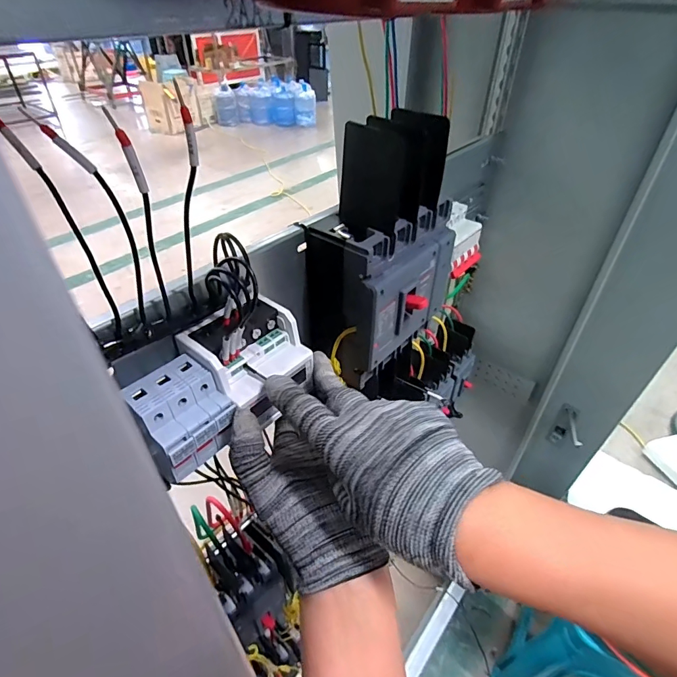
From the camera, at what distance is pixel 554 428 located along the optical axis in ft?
3.06

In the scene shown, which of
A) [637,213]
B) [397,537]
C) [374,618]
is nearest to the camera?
[397,537]

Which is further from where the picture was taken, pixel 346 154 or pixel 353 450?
pixel 346 154

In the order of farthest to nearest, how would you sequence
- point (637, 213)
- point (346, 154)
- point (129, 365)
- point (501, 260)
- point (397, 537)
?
point (501, 260), point (637, 213), point (346, 154), point (129, 365), point (397, 537)

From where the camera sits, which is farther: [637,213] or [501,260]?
[501,260]

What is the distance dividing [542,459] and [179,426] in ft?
3.13

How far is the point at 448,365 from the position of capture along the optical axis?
72.4cm

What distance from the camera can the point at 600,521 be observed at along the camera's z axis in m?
0.24

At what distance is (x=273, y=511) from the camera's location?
0.27 meters

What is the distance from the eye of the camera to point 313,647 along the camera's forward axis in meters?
0.26

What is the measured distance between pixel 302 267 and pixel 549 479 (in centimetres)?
91.1

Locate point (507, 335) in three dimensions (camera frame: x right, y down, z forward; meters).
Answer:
(0.316, -0.006, 0.788)

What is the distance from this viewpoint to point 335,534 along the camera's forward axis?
0.883ft

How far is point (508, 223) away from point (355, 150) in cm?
43.8

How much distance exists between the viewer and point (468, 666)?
3.694 ft

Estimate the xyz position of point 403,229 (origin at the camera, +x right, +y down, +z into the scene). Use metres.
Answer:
(0.058, -0.098, 0.375)

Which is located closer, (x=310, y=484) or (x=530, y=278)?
(x=310, y=484)

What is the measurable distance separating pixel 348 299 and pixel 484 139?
374mm

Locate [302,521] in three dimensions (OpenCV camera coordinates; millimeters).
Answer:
(-23, 117, 270)

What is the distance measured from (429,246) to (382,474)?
0.25m

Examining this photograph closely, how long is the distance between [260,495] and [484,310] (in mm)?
637

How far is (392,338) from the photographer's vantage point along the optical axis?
41.9 cm

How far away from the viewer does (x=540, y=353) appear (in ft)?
2.49
